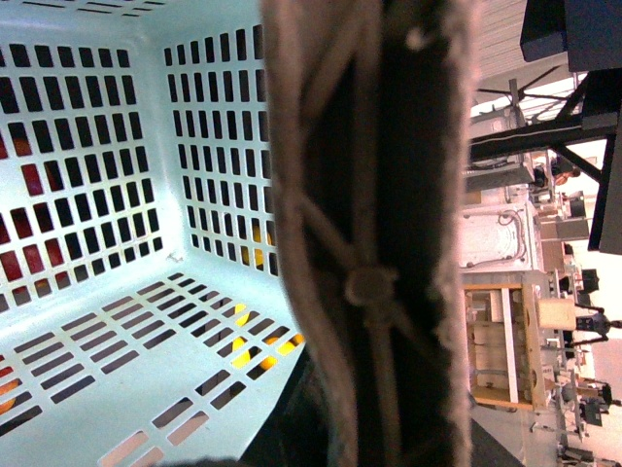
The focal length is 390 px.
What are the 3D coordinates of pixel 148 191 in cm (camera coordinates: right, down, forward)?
(-13.8, -4.1, 32.8)

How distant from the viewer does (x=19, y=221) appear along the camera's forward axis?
0.865 feet

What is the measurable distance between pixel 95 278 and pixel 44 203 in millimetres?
69

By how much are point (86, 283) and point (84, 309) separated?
0.068 ft

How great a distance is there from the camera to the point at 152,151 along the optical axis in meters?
0.320

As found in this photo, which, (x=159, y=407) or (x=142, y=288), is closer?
(x=159, y=407)

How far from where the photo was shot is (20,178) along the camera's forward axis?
10.05 inches

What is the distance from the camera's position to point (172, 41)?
281 millimetres

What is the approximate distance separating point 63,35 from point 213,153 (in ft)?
0.394

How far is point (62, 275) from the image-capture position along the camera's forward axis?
294 mm

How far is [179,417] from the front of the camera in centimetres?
22.0

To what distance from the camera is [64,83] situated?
0.261 metres

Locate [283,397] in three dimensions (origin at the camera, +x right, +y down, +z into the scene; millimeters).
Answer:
(-6, 34, 84)

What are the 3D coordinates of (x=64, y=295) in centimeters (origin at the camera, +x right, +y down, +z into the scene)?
(-18.8, 4.3, 29.4)

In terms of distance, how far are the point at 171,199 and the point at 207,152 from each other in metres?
0.063

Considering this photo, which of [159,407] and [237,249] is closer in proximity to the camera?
[159,407]

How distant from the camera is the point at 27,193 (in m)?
0.261

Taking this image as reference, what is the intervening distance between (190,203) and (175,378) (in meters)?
0.149

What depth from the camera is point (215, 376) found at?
0.248 meters

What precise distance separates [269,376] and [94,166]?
202 millimetres
